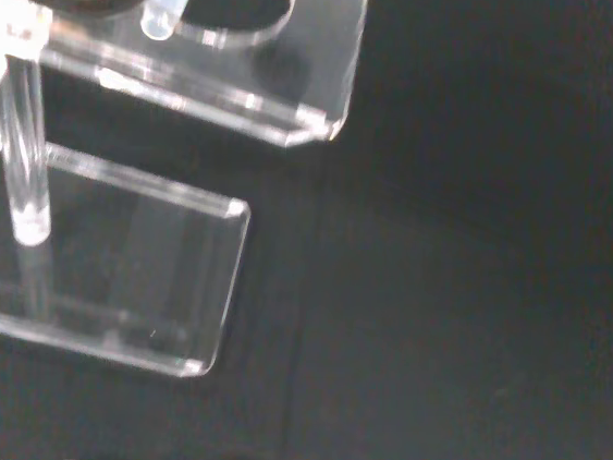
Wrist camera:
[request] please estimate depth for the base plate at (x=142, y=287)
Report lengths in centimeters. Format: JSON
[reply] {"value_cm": 33.3}
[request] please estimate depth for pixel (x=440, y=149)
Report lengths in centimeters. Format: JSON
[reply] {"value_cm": 44.1}
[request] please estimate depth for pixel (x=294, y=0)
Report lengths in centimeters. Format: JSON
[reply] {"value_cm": 18.4}
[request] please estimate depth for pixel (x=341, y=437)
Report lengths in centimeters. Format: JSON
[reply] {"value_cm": 33.0}
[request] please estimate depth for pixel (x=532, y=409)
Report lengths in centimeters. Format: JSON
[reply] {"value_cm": 37.2}
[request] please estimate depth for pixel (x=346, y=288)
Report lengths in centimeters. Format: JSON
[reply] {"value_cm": 37.0}
